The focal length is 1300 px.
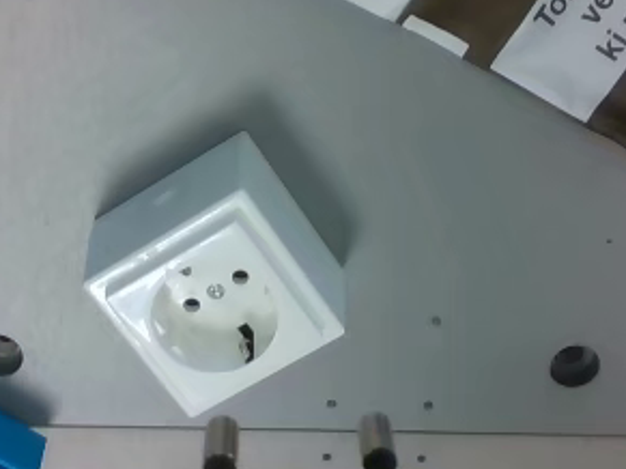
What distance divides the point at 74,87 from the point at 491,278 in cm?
15.7

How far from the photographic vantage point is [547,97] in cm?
42.0

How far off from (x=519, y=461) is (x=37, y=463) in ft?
0.585

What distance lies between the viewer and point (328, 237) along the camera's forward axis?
44.9cm

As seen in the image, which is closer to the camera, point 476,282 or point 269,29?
point 269,29

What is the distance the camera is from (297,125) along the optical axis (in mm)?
430

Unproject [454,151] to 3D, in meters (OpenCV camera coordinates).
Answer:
(0.047, -0.027, 0.437)

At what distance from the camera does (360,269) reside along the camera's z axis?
1.495 feet

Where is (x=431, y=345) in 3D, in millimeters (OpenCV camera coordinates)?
(42, 40, 471)

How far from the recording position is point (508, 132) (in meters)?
0.435

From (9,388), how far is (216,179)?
0.418ft

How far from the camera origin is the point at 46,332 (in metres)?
0.464

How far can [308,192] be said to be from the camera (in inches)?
17.38

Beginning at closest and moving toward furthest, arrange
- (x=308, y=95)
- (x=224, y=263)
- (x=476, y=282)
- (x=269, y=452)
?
1. (x=224, y=263)
2. (x=308, y=95)
3. (x=476, y=282)
4. (x=269, y=452)

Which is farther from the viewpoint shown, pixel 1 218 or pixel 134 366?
pixel 134 366

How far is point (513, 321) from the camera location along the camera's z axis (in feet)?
1.536

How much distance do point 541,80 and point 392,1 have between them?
0.054 m

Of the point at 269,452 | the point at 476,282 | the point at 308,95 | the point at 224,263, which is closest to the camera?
the point at 224,263

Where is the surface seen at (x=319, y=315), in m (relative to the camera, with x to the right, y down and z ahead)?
(0.002, 0.025, 0.411)

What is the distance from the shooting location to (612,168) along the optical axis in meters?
0.442

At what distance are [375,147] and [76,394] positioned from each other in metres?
0.144

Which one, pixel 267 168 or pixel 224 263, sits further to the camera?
pixel 267 168

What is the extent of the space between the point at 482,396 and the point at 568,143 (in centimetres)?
10.2
